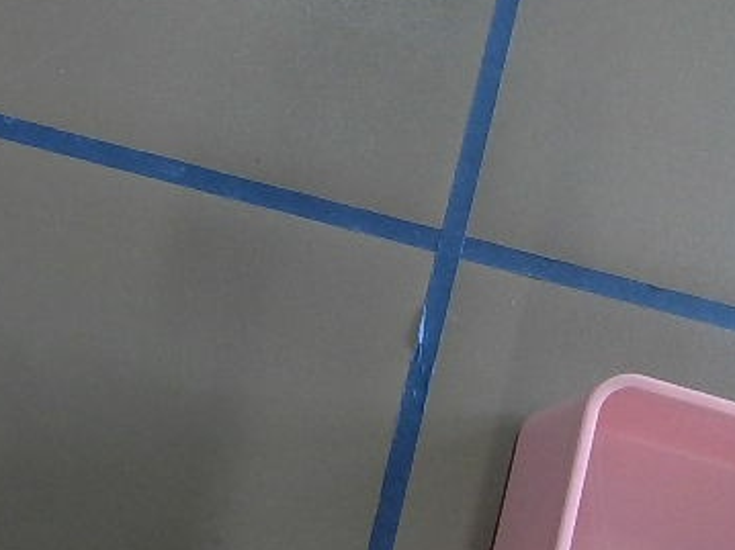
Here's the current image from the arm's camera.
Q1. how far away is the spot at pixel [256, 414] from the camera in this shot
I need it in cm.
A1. 38.7 cm

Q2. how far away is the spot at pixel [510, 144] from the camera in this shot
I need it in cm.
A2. 41.6 cm

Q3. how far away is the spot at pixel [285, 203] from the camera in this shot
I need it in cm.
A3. 40.1 cm

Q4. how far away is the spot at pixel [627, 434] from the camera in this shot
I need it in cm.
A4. 39.9 cm

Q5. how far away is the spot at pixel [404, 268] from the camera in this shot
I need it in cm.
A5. 40.3 cm

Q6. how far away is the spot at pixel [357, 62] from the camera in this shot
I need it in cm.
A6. 41.4 cm

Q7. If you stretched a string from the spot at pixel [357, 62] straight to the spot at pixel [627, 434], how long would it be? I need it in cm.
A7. 19.6 cm

